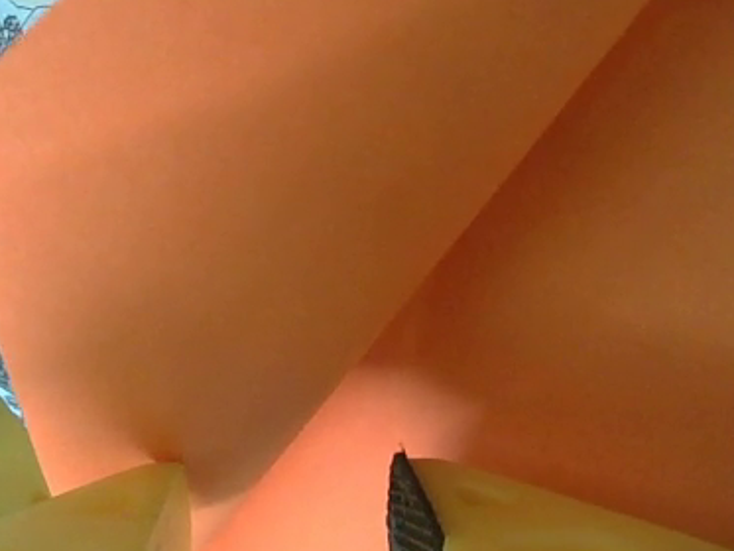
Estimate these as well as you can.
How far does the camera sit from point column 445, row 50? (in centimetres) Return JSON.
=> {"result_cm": 7.1}
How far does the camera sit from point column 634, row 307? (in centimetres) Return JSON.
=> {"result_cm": 8.8}
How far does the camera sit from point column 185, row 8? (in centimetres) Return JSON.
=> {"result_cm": 7.0}
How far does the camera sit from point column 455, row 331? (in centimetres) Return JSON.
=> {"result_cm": 10.2}
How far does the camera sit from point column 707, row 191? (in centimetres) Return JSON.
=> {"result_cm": 8.0}
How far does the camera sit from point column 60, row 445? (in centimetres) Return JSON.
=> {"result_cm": 9.6}
